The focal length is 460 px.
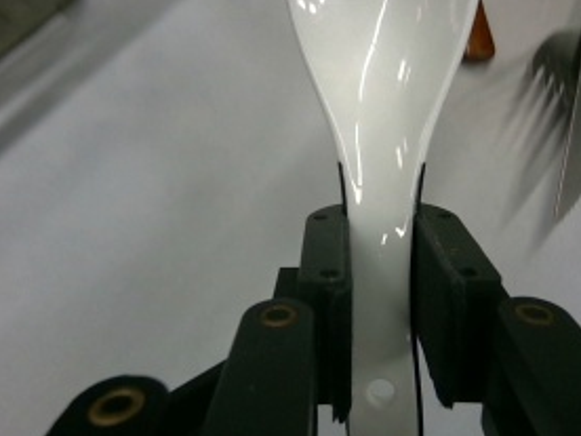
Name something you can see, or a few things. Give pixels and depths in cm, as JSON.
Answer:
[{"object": "spoon", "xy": [379, 53], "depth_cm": 8.4}]

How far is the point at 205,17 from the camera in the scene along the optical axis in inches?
6.99

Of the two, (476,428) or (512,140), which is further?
(512,140)

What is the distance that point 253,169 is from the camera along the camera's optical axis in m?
0.167

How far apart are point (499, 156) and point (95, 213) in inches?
5.94

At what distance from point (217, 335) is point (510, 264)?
0.110 m

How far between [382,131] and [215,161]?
9.3 cm

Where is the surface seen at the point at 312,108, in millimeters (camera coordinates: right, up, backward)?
(9, 42, -173)

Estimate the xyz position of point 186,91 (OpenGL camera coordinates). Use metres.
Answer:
(-0.037, 0.046, -0.171)

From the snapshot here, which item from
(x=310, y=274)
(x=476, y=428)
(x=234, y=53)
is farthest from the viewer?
(x=234, y=53)

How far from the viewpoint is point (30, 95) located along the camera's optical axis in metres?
0.167

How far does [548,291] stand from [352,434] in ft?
0.365

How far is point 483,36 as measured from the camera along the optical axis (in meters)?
0.176

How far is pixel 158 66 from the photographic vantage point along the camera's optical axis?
6.78 inches

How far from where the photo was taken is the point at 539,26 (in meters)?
0.188

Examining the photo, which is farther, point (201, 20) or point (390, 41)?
point (201, 20)

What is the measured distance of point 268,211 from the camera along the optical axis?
164mm

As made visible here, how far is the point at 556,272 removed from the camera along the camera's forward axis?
0.167m
